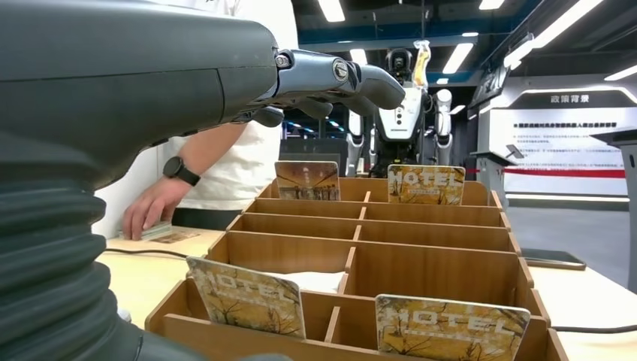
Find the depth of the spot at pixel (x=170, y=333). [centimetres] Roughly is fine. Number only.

17

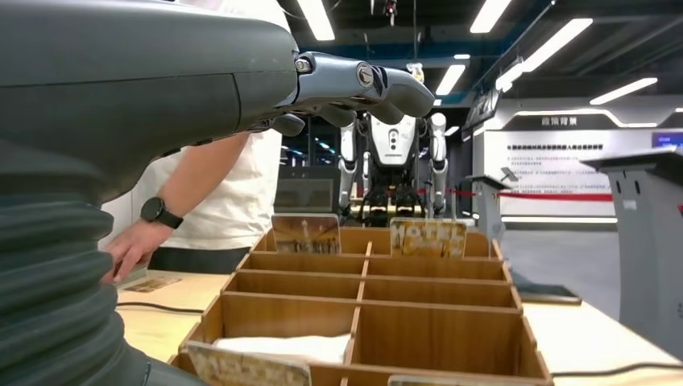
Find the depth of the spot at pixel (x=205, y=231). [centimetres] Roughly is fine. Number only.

67

